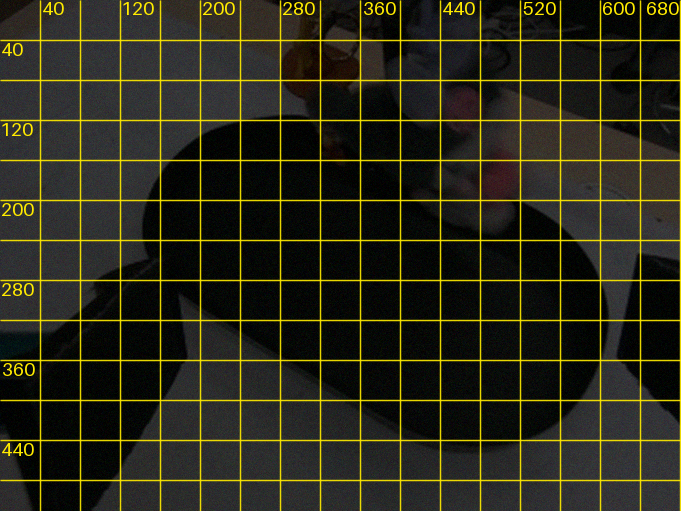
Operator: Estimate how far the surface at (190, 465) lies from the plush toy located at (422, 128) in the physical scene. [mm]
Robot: About 217 mm apart.
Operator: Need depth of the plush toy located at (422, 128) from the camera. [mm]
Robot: The plush toy located at (422, 128) sits about 205 mm away.
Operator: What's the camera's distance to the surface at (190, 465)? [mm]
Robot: Somewhere near 258 mm.
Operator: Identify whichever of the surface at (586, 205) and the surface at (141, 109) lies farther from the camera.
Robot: The more distant is the surface at (141, 109).
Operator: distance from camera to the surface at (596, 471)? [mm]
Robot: Around 232 mm.
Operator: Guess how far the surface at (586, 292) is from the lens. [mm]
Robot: The camera is 264 mm from the surface at (586, 292).
